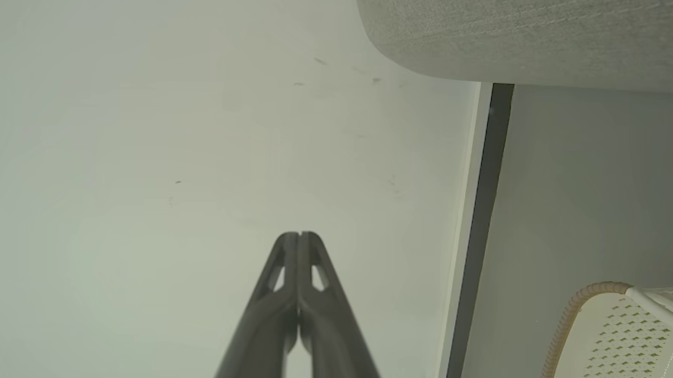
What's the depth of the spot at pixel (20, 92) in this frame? 52 centimeters
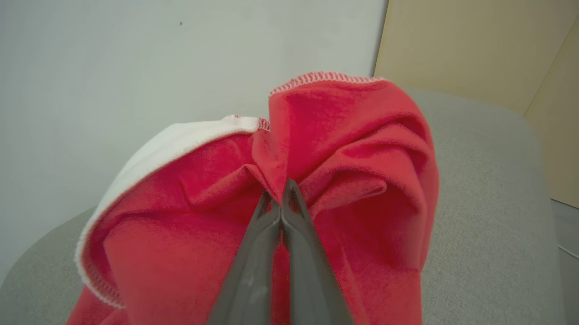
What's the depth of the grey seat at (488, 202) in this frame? 25 centimeters
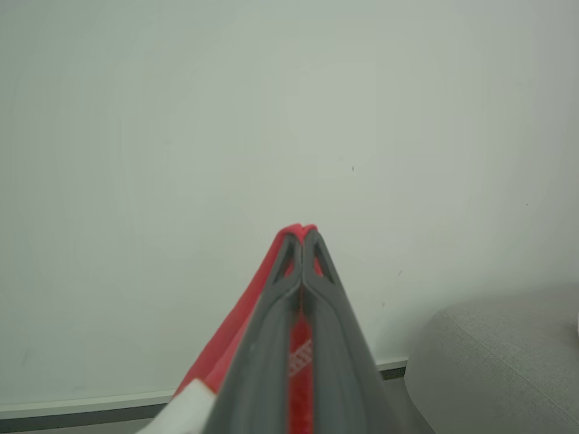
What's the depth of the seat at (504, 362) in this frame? 47 centimeters
